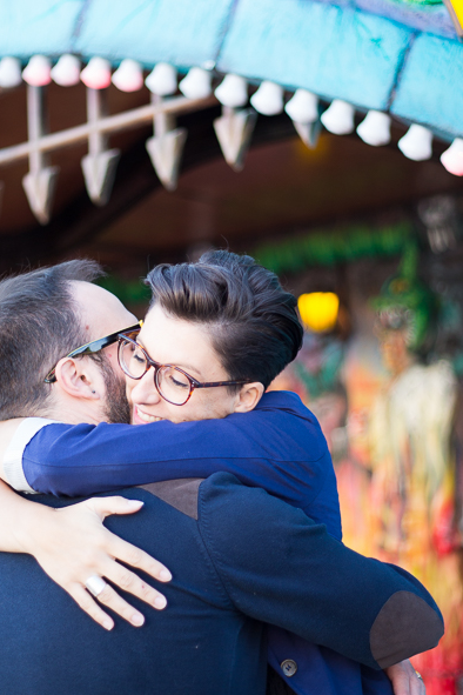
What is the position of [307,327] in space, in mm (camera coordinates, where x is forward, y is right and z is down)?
(5570, 437, -116)

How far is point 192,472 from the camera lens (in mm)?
1109

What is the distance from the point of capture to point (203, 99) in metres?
2.69

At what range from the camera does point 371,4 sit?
245 centimetres

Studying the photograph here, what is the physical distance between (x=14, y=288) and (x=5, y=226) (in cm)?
481

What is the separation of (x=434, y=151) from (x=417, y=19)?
86.2 inches

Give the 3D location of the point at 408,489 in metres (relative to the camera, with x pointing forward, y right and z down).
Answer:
(5.17, 0.94, 0.75)

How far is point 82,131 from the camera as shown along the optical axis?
295 centimetres

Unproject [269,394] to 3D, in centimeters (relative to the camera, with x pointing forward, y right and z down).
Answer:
(129, 5, 6)

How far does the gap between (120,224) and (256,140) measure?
1.47 meters

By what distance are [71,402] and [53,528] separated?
0.79ft

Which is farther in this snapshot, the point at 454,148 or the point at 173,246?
the point at 173,246

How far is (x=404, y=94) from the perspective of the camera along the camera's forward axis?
232 centimetres

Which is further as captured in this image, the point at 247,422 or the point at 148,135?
the point at 148,135

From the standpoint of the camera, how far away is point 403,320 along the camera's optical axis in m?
5.25

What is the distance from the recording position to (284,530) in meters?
1.05

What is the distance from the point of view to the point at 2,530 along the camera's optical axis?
3.84ft

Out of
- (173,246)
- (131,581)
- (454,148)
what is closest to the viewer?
(131,581)

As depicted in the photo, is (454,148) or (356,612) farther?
(454,148)

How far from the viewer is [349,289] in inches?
217

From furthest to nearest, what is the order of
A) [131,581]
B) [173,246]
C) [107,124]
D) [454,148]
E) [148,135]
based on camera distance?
[173,246] > [148,135] > [107,124] > [454,148] > [131,581]

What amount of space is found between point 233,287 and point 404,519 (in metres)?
4.16

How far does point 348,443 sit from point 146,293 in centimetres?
163
